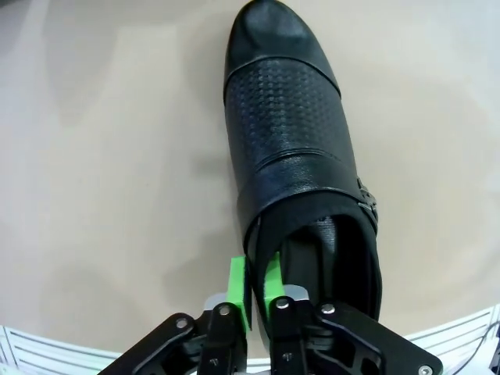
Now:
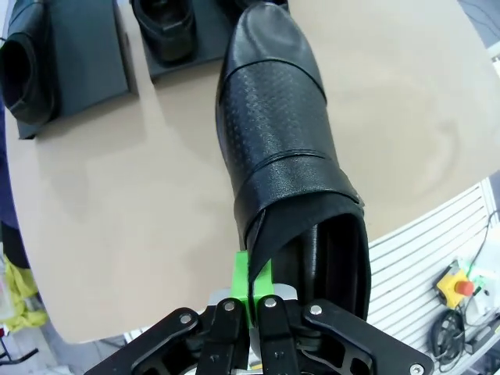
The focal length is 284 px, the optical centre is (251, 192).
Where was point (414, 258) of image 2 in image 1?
hidden
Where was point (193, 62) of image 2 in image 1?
out of view
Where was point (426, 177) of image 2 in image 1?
[452, 273]
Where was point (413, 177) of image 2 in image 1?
[434, 267]
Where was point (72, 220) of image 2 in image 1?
out of view
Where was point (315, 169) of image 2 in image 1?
moved
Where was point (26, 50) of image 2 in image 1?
out of view
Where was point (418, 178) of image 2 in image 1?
[441, 271]
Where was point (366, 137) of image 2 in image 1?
[386, 162]
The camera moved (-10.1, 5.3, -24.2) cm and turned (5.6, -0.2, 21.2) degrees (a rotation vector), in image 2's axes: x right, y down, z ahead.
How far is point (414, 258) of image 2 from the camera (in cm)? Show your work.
Same point in image 1: hidden, so can't triangulate
Depth by eye ≈ 59.7 cm
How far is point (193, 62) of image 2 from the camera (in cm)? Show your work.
Same point in image 1: out of view, so can't triangulate
Depth by eye ≈ 38.7 cm
